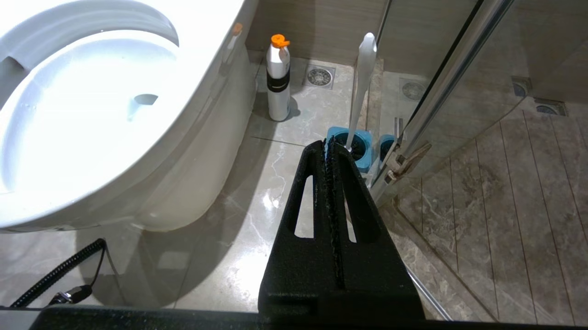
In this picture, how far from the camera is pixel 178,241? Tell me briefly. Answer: From the viewpoint of this photo, pixel 178,241 is 72.0 cm away.
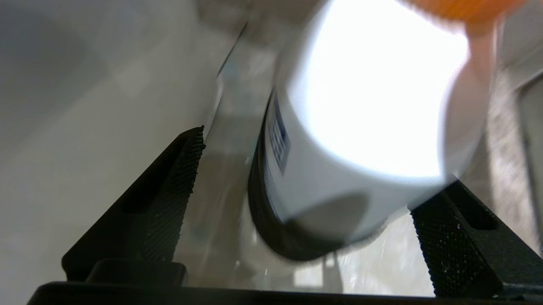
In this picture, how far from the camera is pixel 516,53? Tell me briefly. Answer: From the viewpoint of this photo, pixel 516,53 is 34.2 cm away.
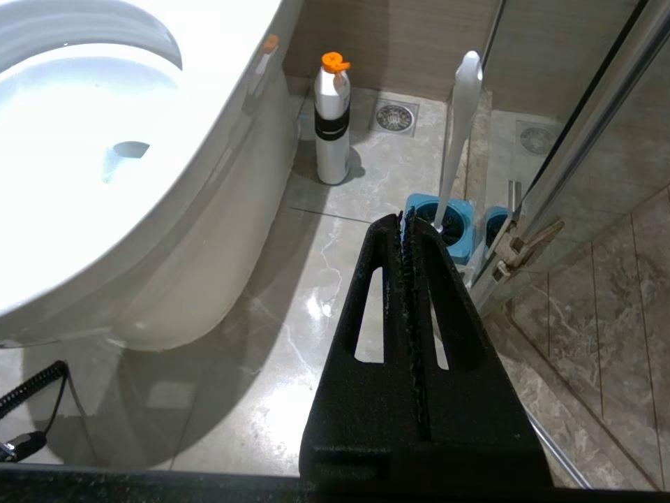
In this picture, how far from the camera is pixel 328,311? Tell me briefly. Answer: From the viewpoint of this photo, pixel 328,311 is 76.7 cm away.
